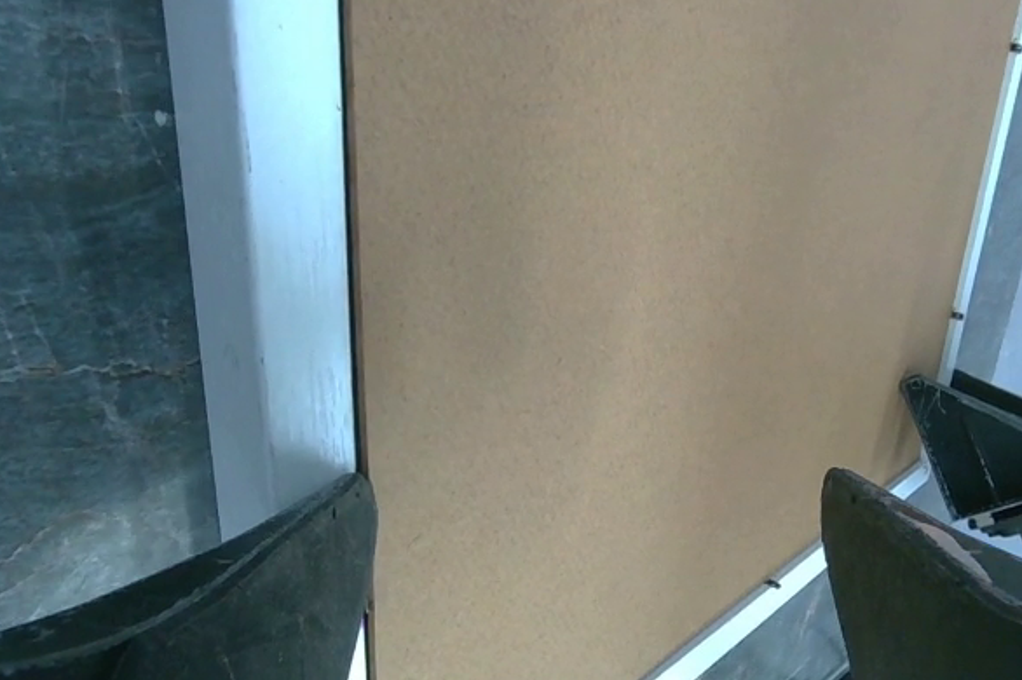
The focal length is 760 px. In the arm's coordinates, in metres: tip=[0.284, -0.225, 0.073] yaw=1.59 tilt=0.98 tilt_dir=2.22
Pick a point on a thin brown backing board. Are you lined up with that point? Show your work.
Thin brown backing board: pixel (672, 154)
Spot straight below the gripper: (456, 434)
Error right in the image ≈ 0.080 m
Error up in the image ≈ 0.057 m
Image right, in the arm's axes = (cos(yaw), sin(yaw)) = (cos(1.59), sin(1.59)) = (-0.019, 1.000)
Image up, in the arm's axes = (-sin(yaw), cos(yaw)) = (-1.000, -0.019)
Move = error right × image right + error up × image up = 0.080 × (-0.019, 1.000) + 0.057 × (-1.000, -0.019) = (-0.059, 0.079) m
Goal = tip + move = (0.284, -0.225) + (-0.059, 0.079) = (0.225, -0.146) m
Length of the move = √((-0.059)² + 0.079²) = 0.099 m
Lined up (within 0.02 m)? 0.099 ≥ 0.02, so no
